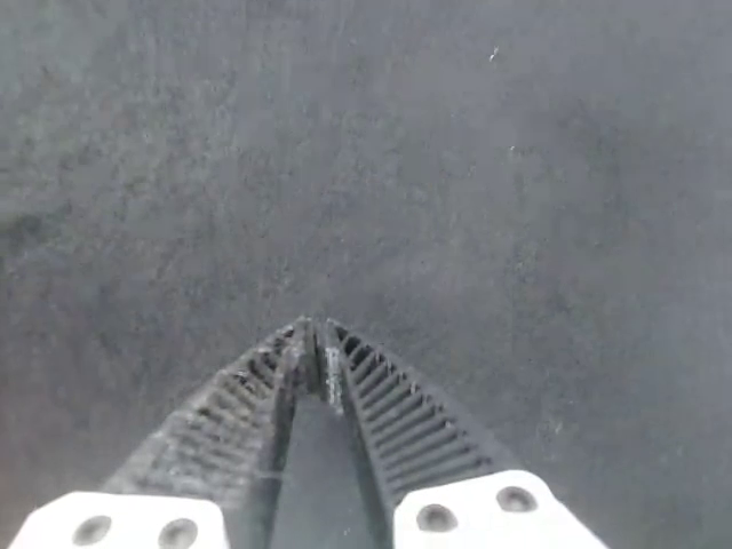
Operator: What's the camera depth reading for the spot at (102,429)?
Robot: 13.3cm
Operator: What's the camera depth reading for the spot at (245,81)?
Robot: 14.8cm
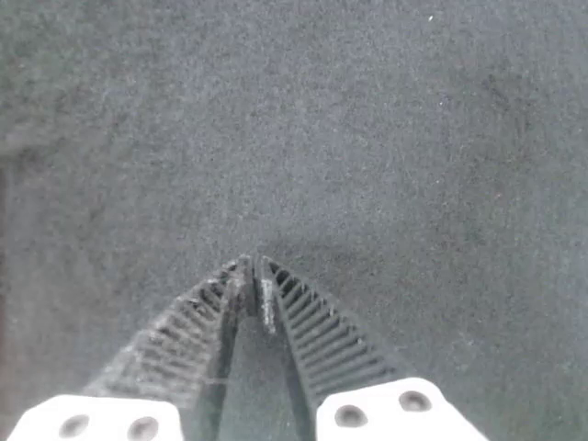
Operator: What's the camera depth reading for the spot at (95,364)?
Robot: 12.7cm
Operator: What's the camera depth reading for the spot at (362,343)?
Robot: 9.1cm
